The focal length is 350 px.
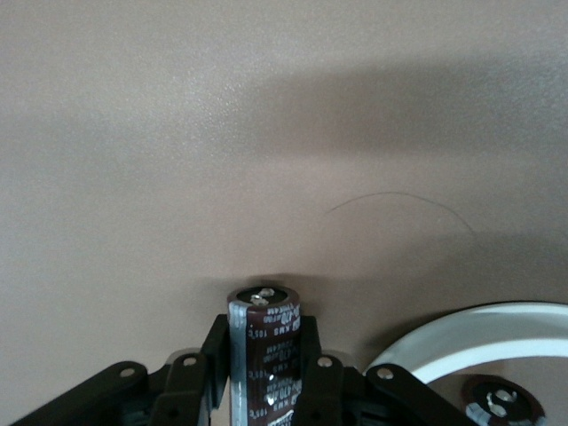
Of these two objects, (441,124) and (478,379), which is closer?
(441,124)

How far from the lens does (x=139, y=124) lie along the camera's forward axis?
148 mm

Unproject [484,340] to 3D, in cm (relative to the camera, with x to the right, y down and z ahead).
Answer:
(7.6, 4.8, 13.2)

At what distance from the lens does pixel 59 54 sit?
0.471ft

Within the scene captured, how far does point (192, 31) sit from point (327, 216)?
92mm

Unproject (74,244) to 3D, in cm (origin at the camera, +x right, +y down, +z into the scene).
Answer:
(-10.6, 1.4, 17.0)

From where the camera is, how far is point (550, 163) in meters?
0.130

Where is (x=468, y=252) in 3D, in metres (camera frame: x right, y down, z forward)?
(0.076, 0.015, 0.144)

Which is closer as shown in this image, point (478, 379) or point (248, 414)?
point (248, 414)

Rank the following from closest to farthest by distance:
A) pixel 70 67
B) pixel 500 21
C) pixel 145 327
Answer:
pixel 500 21 < pixel 70 67 < pixel 145 327

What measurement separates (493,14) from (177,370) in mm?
162

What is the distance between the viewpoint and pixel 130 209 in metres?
0.160

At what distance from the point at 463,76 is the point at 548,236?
0.073m

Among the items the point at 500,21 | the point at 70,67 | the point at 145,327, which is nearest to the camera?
the point at 500,21

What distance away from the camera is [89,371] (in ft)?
0.637

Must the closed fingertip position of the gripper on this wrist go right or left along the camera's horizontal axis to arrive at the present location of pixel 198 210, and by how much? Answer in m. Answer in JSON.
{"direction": "left", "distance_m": 0.030}

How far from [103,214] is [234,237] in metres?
0.065

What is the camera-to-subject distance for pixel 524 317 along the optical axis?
140 mm

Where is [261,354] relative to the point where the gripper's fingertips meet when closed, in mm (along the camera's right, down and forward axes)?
(0, -9, -32)

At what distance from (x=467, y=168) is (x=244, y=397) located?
0.126 meters

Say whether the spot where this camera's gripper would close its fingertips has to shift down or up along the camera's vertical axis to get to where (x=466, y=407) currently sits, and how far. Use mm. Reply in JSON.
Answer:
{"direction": "down", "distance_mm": 21}

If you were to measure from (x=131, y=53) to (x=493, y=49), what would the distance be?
0.454 ft

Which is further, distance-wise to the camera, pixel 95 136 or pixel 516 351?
pixel 95 136

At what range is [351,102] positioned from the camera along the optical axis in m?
0.134

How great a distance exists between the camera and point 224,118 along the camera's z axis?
0.142 m

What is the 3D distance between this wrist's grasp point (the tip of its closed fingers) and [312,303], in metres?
0.031

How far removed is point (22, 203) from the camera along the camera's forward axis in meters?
0.168
